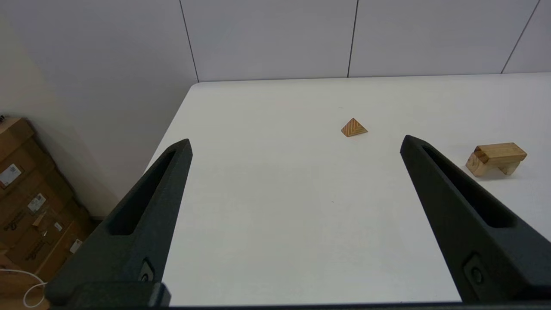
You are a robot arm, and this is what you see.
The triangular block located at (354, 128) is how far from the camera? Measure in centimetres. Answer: 54.0 cm from the camera.
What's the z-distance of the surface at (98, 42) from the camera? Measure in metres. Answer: I'd estimate 0.681 m.
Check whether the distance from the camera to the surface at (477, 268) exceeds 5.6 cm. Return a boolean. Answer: True
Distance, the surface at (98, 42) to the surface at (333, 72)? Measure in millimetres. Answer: Around 595 mm.
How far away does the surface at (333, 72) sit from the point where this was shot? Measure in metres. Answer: That's 0.725 m.
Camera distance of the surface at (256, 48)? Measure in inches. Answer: Approximately 27.1 in.
